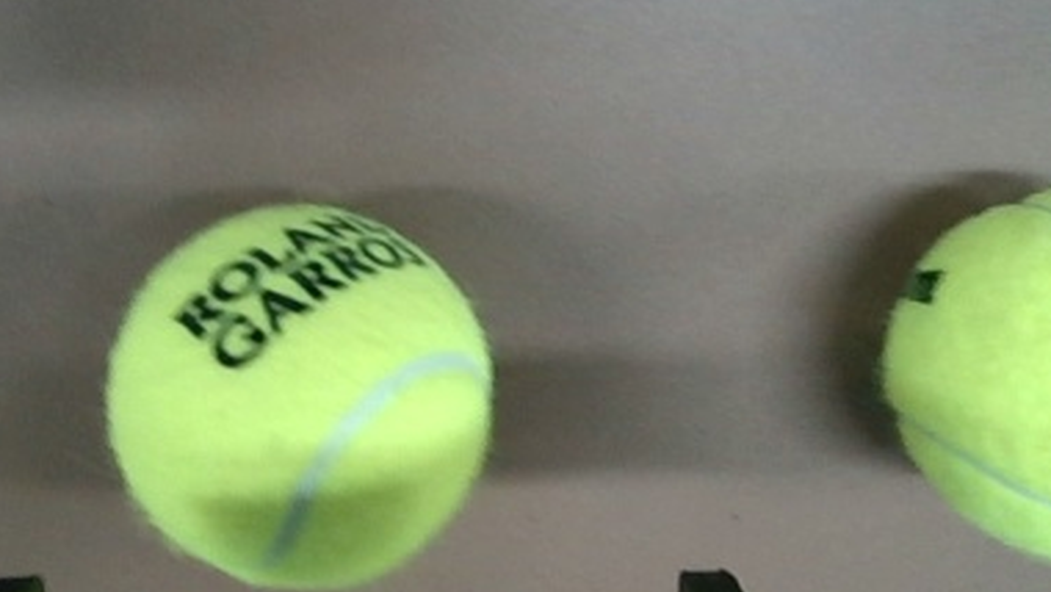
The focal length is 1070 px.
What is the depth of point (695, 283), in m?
0.223
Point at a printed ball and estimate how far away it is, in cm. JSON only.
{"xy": [297, 394], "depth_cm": 16.6}
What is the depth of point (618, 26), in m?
0.208
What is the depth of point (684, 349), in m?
0.227
